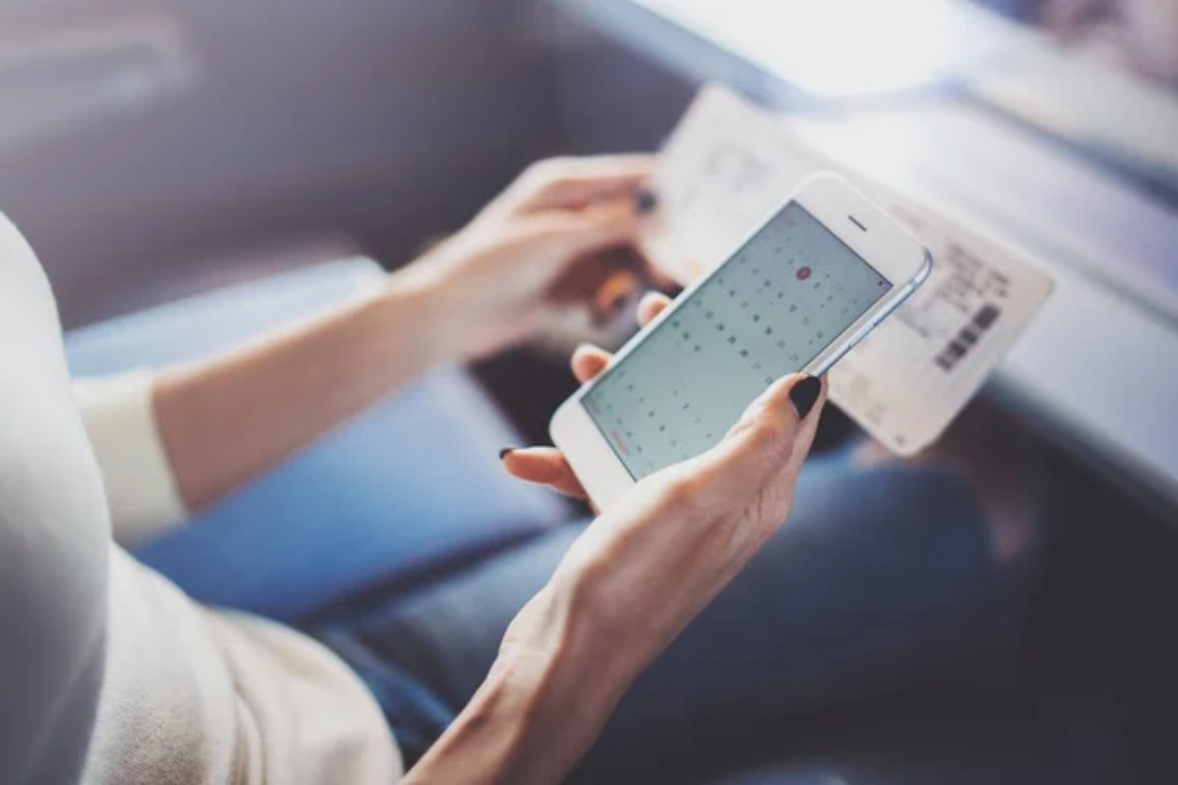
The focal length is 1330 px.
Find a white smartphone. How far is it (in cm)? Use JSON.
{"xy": [743, 334], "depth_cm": 43.3}
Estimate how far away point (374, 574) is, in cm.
54.9
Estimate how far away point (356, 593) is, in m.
0.54
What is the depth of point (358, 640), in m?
0.51
